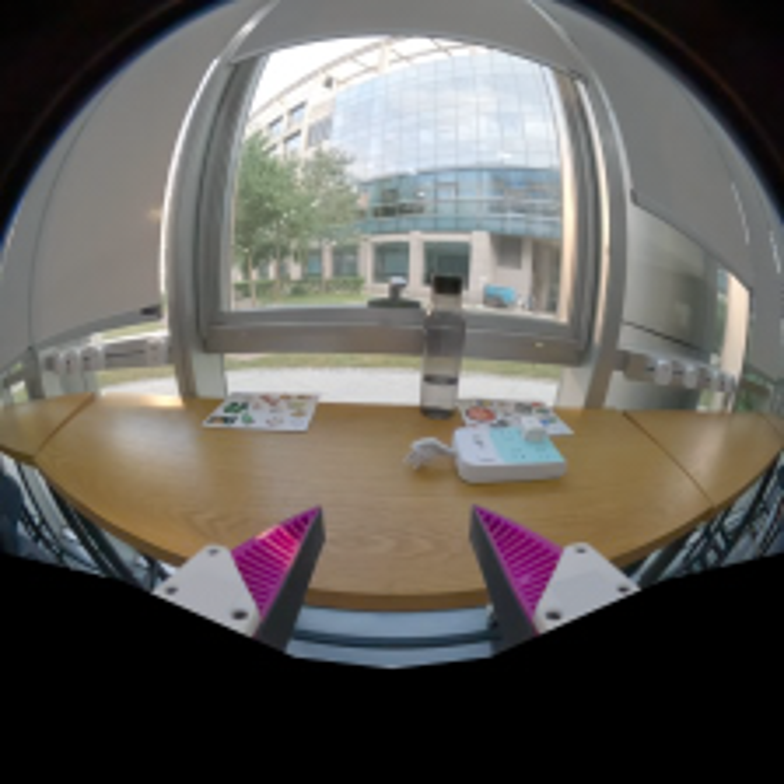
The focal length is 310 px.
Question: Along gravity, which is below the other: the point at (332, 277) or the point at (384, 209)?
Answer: It's the point at (332, 277).

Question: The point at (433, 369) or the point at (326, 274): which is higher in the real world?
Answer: The point at (326, 274) is higher.

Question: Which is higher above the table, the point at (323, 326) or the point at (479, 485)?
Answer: It's the point at (323, 326).

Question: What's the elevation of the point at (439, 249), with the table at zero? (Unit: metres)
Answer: Its height is 0.306 m.

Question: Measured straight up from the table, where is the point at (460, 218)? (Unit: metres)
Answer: Its height is 0.381 m.

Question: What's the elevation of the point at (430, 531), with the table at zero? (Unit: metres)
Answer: Its height is 0.000 m.

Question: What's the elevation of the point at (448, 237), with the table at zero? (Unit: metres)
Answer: Its height is 0.336 m.

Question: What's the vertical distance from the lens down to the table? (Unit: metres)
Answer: It's 0.255 m up.

